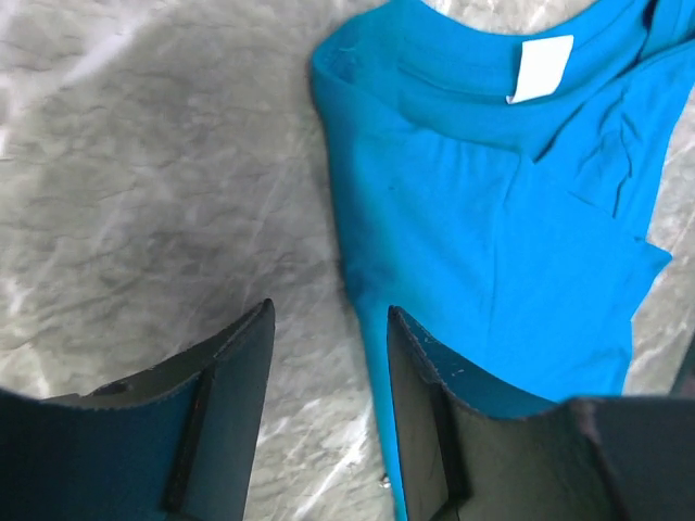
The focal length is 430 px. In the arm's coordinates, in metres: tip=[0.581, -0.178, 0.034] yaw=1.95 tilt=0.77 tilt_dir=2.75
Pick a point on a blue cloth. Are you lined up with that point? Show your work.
Blue cloth: at (493, 217)
Spot straight below the gripper: (309, 298)
Gap right in the picture ≈ 0.090 m
Gap up in the picture ≈ 0.021 m
Picture right, in the arm's axes = (cos(yaw), sin(yaw)) = (cos(1.95), sin(1.95)) = (-0.370, 0.929)
Picture up, in the arm's axes = (-sin(yaw), cos(yaw)) = (-0.929, -0.370)
Move = gap right × picture right + gap up × picture up = 0.090 × (-0.370, 0.929) + 0.021 × (-0.929, -0.370) = (-0.053, 0.076) m
Goal = tip + move = (0.581, -0.178) + (-0.053, 0.076) = (0.528, -0.102) m
Distance to move = √((-0.053)² + 0.076²) = 0.093 m
Lined up (within 0.02 m)? 0.093 ≥ 0.02, so no
